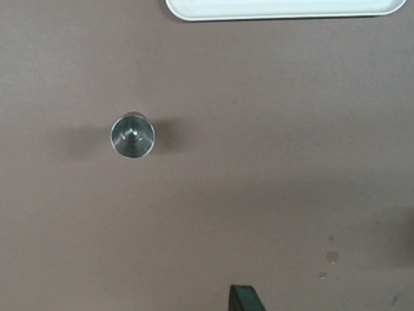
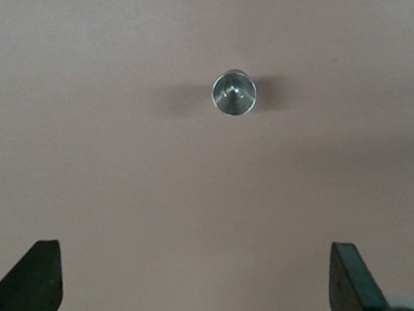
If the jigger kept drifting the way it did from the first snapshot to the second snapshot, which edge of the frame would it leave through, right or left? right
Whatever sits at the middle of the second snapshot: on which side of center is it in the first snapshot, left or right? left
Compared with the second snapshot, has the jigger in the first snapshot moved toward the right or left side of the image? left
